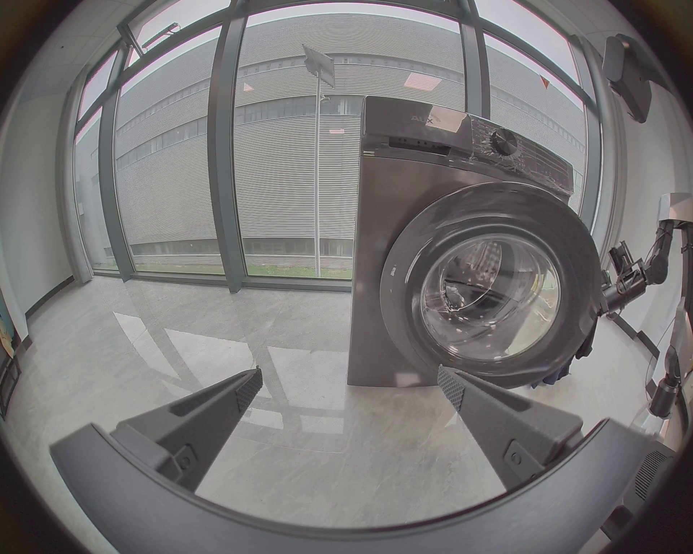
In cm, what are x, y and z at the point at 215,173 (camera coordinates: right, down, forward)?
(-72.6, -57.8, 83.6)

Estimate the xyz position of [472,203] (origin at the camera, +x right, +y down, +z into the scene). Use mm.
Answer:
(264, -153, 332)

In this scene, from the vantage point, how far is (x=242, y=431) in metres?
0.441

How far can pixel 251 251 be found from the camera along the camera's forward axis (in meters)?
1.203

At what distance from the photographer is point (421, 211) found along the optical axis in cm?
33.2

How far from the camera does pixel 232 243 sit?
1.091 meters

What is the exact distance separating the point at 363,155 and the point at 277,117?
0.956 metres

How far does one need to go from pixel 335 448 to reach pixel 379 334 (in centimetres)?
37.6

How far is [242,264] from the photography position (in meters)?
1.216

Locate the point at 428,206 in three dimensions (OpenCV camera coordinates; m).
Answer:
(0.160, -0.137, 0.335)

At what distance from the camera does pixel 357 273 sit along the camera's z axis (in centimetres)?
41.9

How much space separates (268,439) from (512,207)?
90.5 centimetres

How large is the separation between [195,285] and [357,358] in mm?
1404

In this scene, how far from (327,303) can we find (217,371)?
2.240 ft

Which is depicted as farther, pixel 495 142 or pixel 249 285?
pixel 249 285

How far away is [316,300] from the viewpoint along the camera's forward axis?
1141 millimetres

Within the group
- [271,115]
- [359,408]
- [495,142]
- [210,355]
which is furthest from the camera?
[271,115]

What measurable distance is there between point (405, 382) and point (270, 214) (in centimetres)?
113.5

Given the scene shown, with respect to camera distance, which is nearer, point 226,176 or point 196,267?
point 226,176

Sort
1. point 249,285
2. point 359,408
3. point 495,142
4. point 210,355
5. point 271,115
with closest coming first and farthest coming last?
point 495,142 < point 359,408 < point 210,355 < point 271,115 < point 249,285

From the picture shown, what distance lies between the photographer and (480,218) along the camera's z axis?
34.4 centimetres

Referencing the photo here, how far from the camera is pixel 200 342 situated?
74.9 centimetres

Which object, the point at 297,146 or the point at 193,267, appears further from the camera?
the point at 193,267
